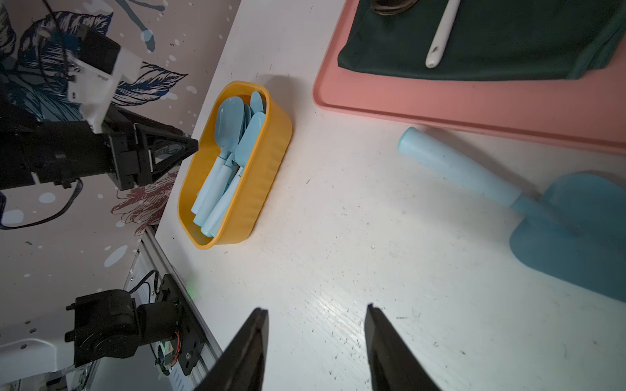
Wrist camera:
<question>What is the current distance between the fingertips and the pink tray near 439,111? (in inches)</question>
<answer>approx 8.9 inches</answer>
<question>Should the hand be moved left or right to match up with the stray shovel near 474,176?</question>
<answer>That's right.</answer>
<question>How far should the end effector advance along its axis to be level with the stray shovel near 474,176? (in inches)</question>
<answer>4.3 inches forward.</answer>
